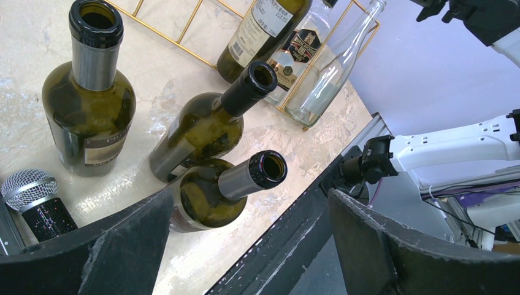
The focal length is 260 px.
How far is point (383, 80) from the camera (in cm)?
78.8
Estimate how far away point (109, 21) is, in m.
0.166
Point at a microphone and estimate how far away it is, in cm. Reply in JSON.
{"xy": [29, 187], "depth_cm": 30.0}
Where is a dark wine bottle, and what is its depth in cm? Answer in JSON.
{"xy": [211, 188], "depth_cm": 25.5}
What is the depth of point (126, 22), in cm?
47.9
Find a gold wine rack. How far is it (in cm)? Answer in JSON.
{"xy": [132, 15], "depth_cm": 48.0}
